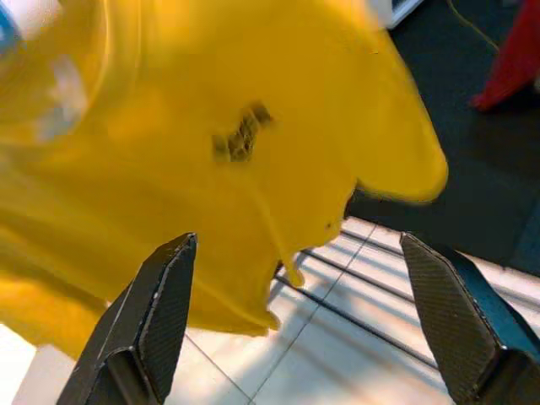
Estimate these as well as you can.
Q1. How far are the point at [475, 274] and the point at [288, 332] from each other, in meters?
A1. 0.925

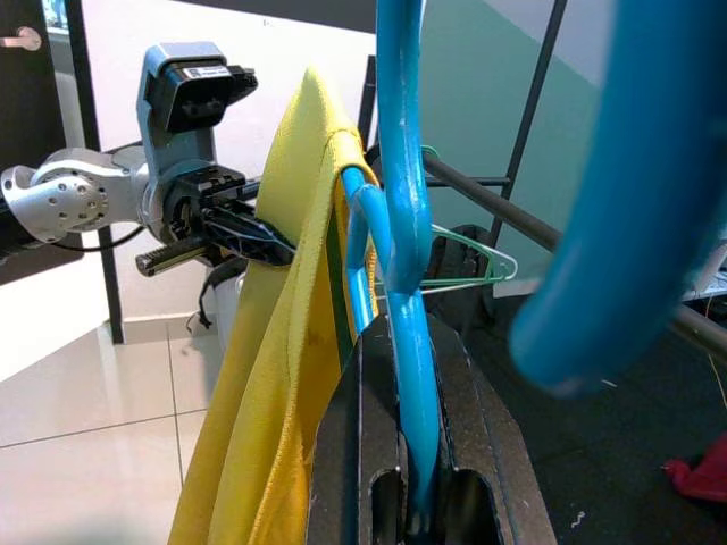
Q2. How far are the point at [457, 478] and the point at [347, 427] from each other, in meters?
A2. 0.017

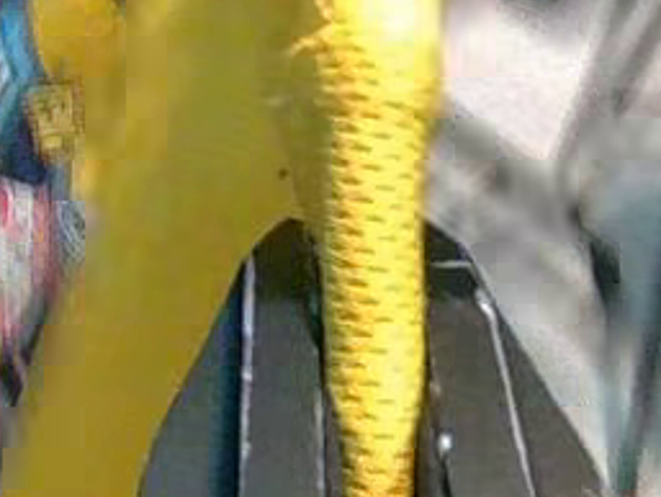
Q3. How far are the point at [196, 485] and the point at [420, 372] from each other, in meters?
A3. 0.018

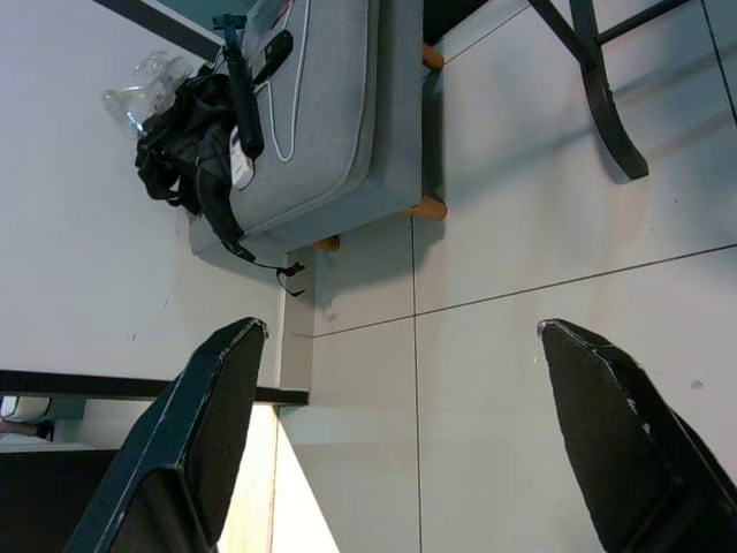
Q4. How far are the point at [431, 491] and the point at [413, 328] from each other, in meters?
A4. 0.310

